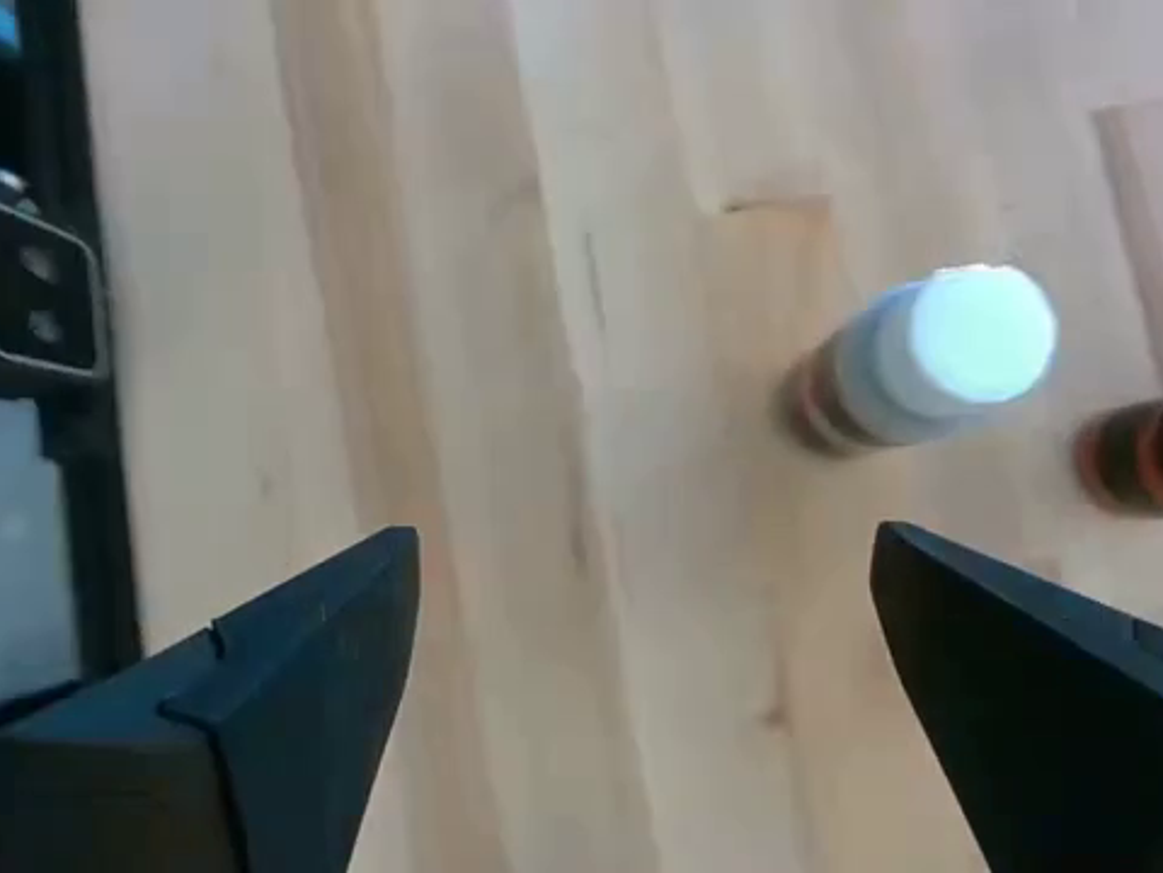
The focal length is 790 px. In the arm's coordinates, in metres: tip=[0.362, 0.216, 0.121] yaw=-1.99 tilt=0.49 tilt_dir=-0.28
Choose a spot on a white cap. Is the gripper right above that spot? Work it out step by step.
White cap: pixel (970, 335)
Spot straight below the gripper: (659, 545)
Gap right in the image ~ 0.056 m
Gap up in the image ~ 0.039 m
Image right, in the arm's axes = (cos(yaw), sin(yaw)) = (cos(-1.99), sin(-1.99)) = (-0.407, -0.913)
Image up, in the arm's axes = (-sin(yaw), cos(yaw)) = (0.913, -0.407)
Move = gap right * image right + gap up * image up = 0.056 * (-0.407, -0.913) + 0.039 * (0.913, -0.407) = (0.013, -0.067) m
New position = tip + move = (0.362, 0.216) + (0.013, -0.067) = (0.375, 0.149) m
Distance to move = sqrt(0.013**2 + (-0.067)**2) = 0.068 m
Lined up (within 0.02 m)? 0.068 >= 0.02, so no
